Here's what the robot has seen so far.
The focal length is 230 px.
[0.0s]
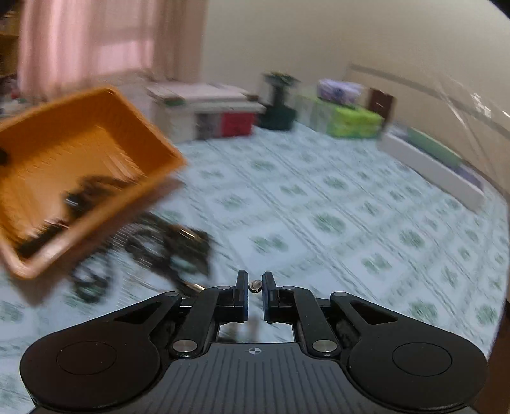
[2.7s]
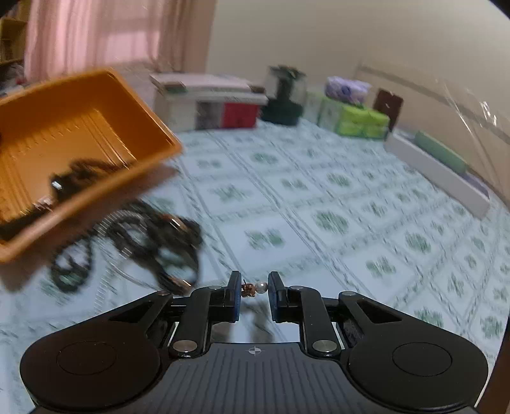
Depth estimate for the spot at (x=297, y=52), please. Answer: 50.5 inches
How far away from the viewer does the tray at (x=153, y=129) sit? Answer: 11.6 inches
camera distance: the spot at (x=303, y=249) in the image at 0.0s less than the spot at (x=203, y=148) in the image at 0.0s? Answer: yes
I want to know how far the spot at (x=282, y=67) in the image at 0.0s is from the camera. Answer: 53.3 inches
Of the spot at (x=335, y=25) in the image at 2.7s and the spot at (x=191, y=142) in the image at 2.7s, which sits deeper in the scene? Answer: the spot at (x=335, y=25) in the image at 2.7s
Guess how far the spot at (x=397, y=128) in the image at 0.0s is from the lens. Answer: 42.5 inches
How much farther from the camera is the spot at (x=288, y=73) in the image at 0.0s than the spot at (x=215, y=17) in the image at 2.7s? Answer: 17.7 inches
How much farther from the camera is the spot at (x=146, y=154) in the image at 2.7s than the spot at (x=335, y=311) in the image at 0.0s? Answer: 9.0 inches
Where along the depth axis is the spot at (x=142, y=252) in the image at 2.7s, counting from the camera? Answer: 7.5 inches
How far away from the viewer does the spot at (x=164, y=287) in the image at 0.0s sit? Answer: 7.8 inches
